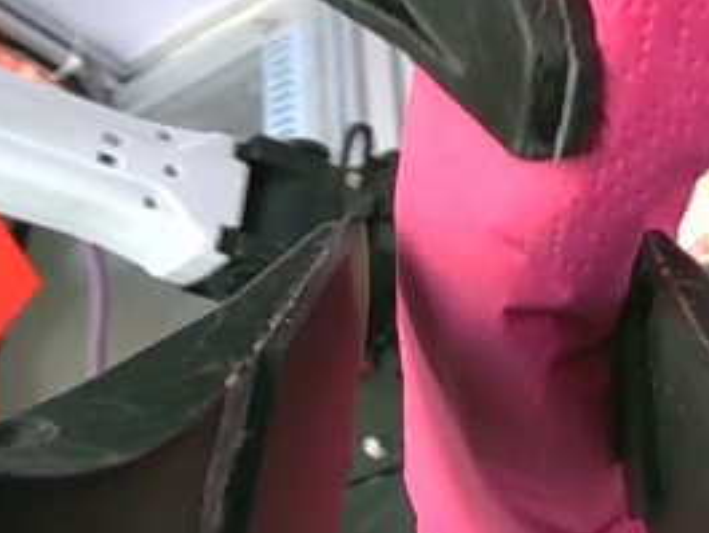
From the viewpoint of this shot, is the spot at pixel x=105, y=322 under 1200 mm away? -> Yes.
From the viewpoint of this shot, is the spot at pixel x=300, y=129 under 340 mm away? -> No.
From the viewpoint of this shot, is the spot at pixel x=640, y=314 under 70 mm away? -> No.
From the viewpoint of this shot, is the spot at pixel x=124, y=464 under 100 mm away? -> Yes.
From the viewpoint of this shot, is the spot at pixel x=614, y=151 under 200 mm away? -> Yes.
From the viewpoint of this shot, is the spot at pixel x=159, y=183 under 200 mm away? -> No.
